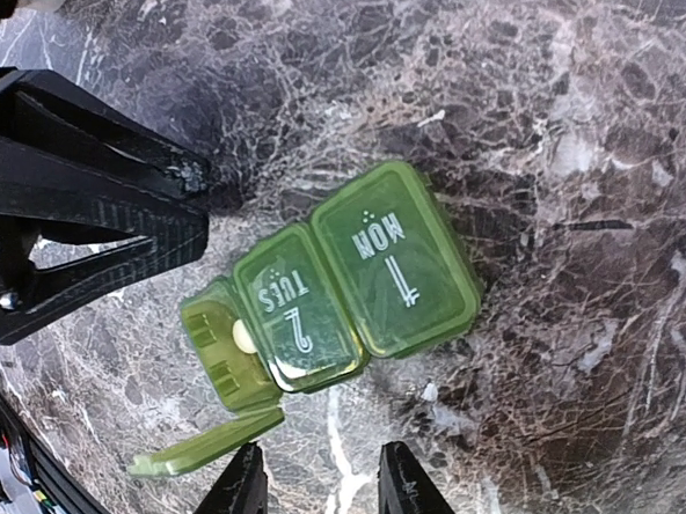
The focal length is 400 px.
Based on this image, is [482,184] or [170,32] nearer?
[482,184]

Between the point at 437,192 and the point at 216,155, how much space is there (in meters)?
0.083

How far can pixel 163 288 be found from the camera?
0.158 meters

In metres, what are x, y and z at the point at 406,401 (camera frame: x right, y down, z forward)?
(0.019, 0.043, 0.112)

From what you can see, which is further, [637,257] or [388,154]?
[388,154]

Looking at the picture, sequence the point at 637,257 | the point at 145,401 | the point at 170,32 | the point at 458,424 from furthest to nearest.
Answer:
the point at 145,401
the point at 170,32
the point at 458,424
the point at 637,257

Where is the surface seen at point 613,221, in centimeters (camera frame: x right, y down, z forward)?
(6.8, -0.9, 8.4)

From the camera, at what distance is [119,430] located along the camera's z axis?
0.189 meters

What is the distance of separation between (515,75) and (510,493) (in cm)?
11.9

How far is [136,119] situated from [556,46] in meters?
0.174

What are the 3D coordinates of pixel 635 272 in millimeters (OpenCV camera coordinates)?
(74, 4, 82)

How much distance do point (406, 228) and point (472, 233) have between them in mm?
27

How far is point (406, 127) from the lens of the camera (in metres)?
0.107

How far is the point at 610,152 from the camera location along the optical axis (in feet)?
0.271

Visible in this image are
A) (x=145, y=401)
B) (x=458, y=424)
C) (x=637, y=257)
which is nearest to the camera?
(x=637, y=257)

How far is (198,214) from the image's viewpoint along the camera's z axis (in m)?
0.106

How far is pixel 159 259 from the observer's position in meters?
0.107

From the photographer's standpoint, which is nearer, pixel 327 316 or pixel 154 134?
pixel 327 316

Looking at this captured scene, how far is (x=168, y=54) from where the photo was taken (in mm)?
151

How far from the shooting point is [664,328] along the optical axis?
0.256 feet

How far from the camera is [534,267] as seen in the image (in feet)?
0.309

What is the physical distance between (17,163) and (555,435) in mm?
158

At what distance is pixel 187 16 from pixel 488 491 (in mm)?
216
